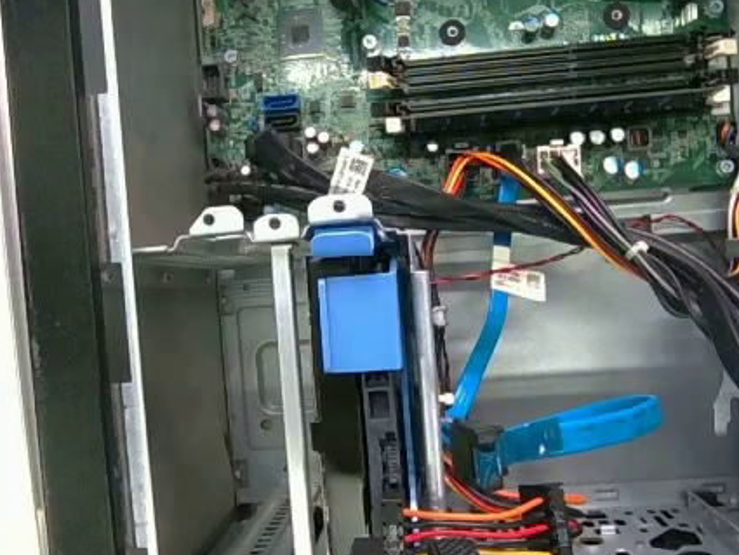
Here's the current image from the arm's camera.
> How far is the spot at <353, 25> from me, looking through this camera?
33.0 centimetres
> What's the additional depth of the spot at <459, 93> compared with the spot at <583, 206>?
4.9 centimetres
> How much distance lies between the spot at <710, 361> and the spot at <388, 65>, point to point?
20.8 centimetres
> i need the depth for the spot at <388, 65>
31.3 centimetres
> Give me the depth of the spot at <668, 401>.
33.3 centimetres
